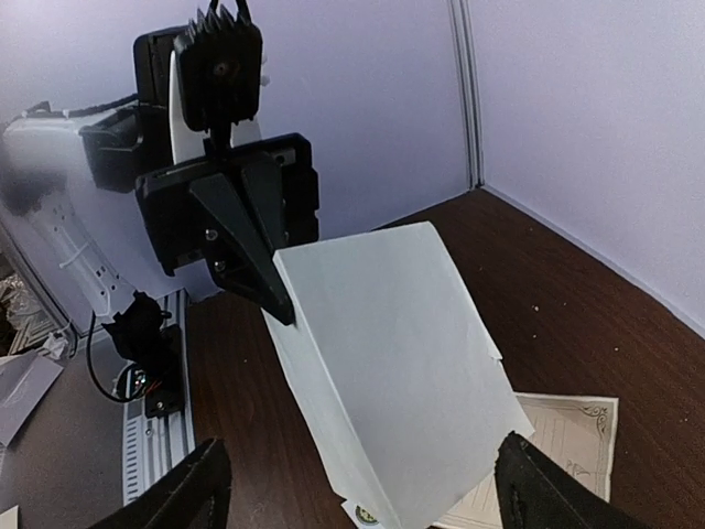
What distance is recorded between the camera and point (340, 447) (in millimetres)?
153

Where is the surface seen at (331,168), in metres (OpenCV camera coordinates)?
(-0.054, -0.188, 0.733)

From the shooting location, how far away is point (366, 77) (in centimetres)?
66.6

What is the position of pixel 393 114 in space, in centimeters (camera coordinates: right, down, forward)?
(7.4, -30.4, 72.7)

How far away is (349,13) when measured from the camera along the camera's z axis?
587 millimetres

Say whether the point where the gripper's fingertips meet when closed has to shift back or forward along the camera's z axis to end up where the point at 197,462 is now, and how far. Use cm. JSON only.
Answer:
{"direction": "back", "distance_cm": 1.7}

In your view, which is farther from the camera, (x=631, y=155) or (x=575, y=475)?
(x=631, y=155)

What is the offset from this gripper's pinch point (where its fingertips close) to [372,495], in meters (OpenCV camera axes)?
(0.005, 0.043, 0.044)

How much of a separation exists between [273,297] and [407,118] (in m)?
0.69

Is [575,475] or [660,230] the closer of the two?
[575,475]

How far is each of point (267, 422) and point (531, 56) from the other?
73.1cm

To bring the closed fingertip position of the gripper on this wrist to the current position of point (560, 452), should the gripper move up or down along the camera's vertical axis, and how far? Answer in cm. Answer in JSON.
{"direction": "down", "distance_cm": 15.7}

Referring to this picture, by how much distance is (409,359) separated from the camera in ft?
0.52

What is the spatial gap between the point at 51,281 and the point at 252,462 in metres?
0.57

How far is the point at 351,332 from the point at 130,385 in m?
0.58

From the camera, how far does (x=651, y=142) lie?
40.4 centimetres

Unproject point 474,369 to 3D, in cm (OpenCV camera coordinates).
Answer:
(5.8, 5.3, 17.5)

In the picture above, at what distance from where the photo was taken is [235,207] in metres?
0.16

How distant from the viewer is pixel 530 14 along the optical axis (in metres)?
0.50

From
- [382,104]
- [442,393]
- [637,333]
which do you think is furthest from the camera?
[382,104]

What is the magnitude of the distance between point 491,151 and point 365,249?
729 mm

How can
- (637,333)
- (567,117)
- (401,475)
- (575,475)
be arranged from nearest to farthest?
(401,475)
(575,475)
(637,333)
(567,117)

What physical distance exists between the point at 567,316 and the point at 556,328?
3.2 centimetres

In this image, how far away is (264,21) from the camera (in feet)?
1.77

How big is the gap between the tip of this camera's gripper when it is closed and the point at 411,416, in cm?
5.7

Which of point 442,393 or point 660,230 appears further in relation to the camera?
point 660,230

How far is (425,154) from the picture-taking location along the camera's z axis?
80.8 centimetres
